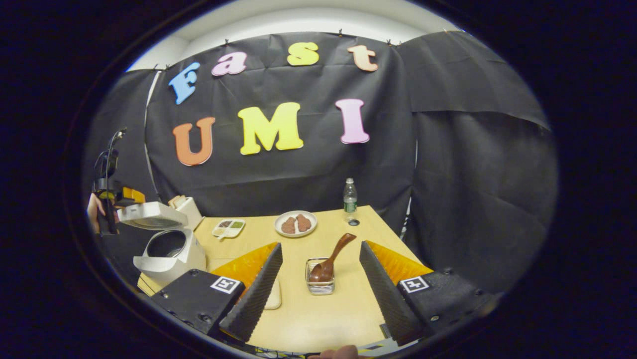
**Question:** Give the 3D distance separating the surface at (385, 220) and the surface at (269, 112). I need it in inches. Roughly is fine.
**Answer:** 43 in

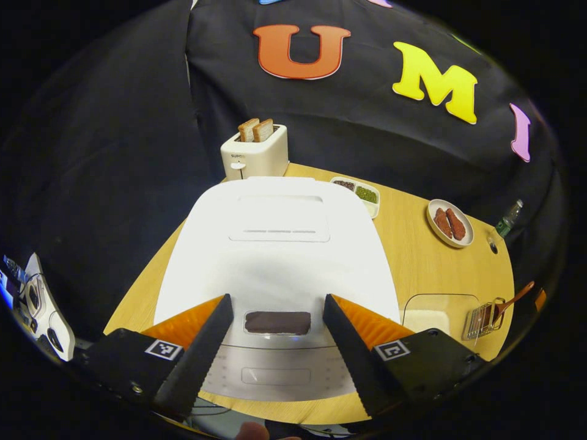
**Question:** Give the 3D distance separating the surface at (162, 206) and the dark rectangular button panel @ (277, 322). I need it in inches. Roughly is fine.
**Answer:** 28 in

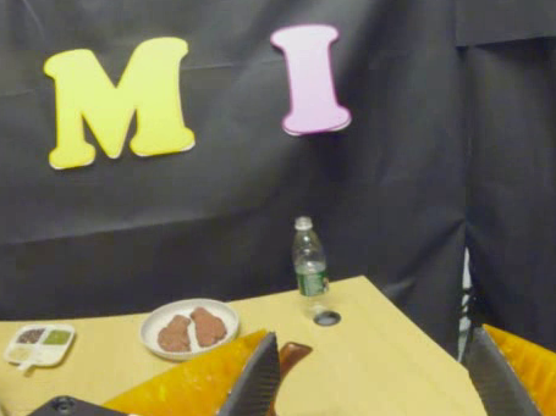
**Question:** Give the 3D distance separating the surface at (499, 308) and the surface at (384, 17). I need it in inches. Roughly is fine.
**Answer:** 39 in

